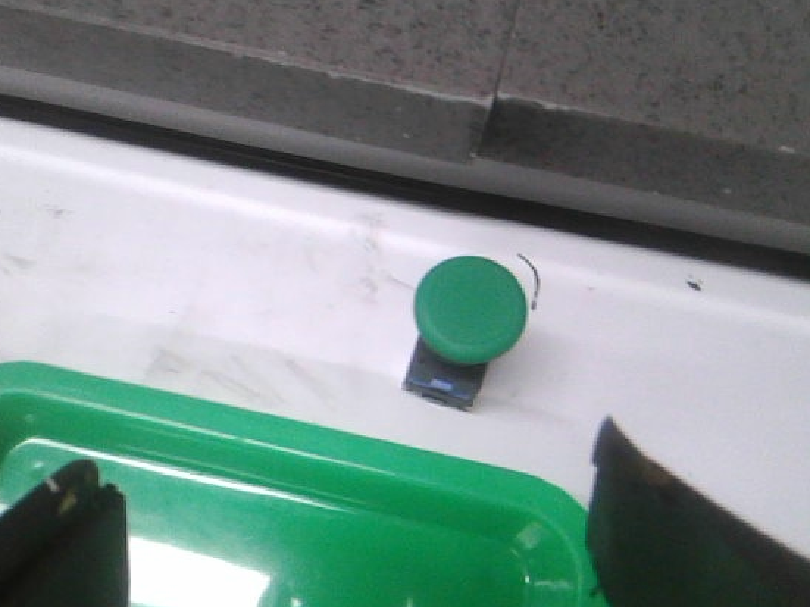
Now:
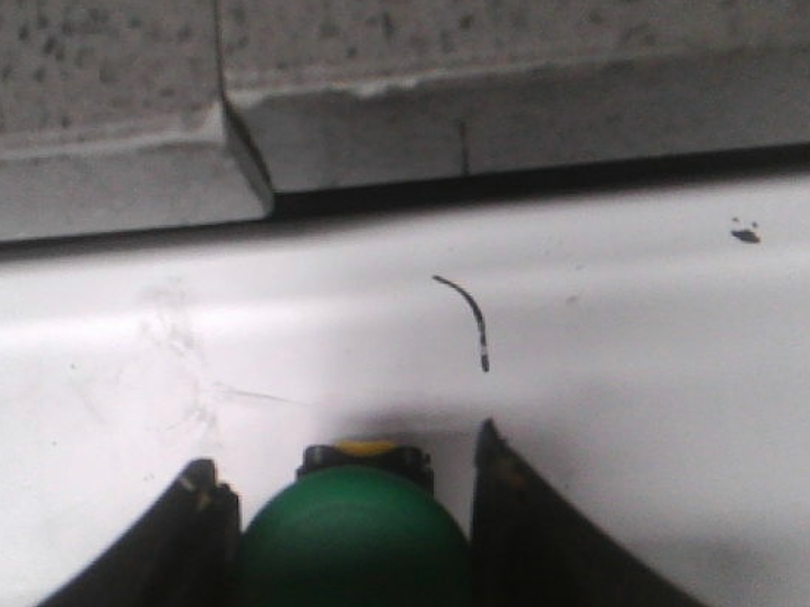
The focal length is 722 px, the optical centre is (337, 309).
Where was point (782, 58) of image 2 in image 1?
[710, 147]
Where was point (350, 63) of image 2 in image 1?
[545, 95]
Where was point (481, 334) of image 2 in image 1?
[535, 290]
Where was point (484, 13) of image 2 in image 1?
[601, 94]
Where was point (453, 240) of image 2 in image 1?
[534, 240]
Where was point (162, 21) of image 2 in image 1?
[478, 59]
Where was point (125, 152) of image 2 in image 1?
[449, 100]
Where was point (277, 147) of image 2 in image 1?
[496, 126]
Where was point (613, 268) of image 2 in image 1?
[617, 280]
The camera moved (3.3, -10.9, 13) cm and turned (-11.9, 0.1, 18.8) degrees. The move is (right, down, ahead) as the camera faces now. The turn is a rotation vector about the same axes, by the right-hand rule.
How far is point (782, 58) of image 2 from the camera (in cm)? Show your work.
Same point in image 1: (710, 147)
Lens distortion: small
Without the rotation = (710, 147) rotated by (11.9, -0.1, -18.8) degrees = (638, -144)
Parallax in y = -144 − 58 = -202 px
Pixels from centre = -144 − 309 = -453 px
Depth = (focal length × move down − pixels from centre × move ahead) / parallax = (722 × (-10.9) − (-453) × 13) / (-202) = (-7869.8 − (-5889)) / (-202) = -1980.8 / (-202) = 9.8 cm
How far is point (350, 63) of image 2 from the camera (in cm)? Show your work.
Same point in image 1: (545, 95)
Lens distortion: small
Without the rotation = (545, 95) rotated by (11.9, -0.1, -18.8) degrees = (450, -143)
Parallax in y = -143 − 63 = -206 px
Pixels from centre = -143 − 309 = -452 px
Depth = (focal length × move down − pixels from centre × move ahead) / parallax = (722 × (-10.9) − (-452) × 13) / (-206) = (-7869.8 − (-5876)) / (-206) = -1993.8 / (-206) = 9.7 cm
